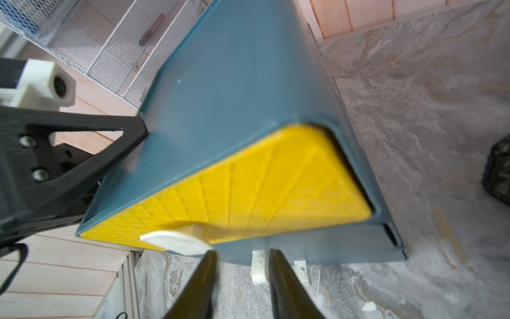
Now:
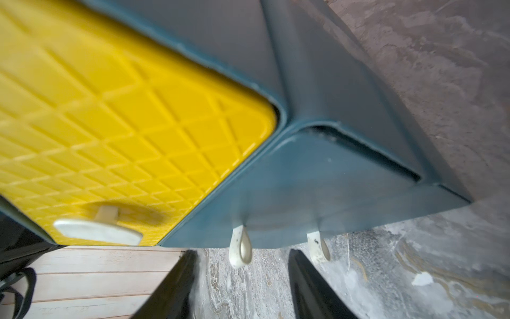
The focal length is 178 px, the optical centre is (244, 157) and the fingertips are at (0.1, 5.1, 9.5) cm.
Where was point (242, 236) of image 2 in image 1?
[268, 259]
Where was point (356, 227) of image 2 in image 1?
[332, 262]
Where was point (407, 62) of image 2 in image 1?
[380, 150]
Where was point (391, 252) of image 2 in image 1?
[351, 284]
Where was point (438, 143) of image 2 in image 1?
[392, 214]
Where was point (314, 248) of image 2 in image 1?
[300, 274]
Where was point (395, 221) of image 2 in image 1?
[357, 262]
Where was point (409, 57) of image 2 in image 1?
[382, 148]
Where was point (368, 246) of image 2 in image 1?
[335, 277]
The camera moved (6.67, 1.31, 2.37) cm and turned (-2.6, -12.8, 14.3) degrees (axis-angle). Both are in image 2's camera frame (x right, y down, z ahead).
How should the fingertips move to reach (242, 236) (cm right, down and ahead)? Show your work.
In image 1: (268, 259)
Lens distortion: small
With the camera's turn undone = (268, 259) rotated by (2.6, 12.8, -14.3) degrees = (334, 241)
Shift in x = 334 - 242 = 92 px
Pixels from centre = 334 - 244 = 90 px
Depth = (focal length · move right - pixels from centre · move ahead) / shift = (178 · 6.67 - 90 · 2.37) / 92 = (1187.26 - 213.3) / 92 = 973.96 / 92 = 10.6 cm
Right of the camera ≈ -0.1 cm
Down from the camera ≈ 4.4 cm
Offset = (right, down, depth) - fingertips = (-0.1, 4.4, 10.6) - (0.1, 5.1, 9.5) = (-0.2, -0.7, 1.1) cm
Would the fingertips close on that exact spot? maybe
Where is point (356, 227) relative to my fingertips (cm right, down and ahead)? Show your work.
In image 1: (332, 262)
Lens distortion: small
With the camera's turn undone = (332, 262) rotated by (2.6, 12.8, -14.3) degrees = (413, 235)
Shift in x = 413 - 356 = 57 px
Pixels from centre = 413 - 244 = 169 px
Depth = (focal length · move right - pixels from centre · move ahead) / shift = (178 · 6.67 - 169 · 2.37) / 57 = (1187.26 - 400.53) / 57 = 786.73 / 57 = 13.8 cm
Right of the camera ≈ 8.7 cm
Down from the camera ≈ 5.1 cm
Offset = (right, down, depth) - fingertips = (8.7, 5.1, 13.8) - (0.1, 5.1, 9.5) = (8.6, 0.0, 4.3) cm
Would the fingertips close on that exact spot? no
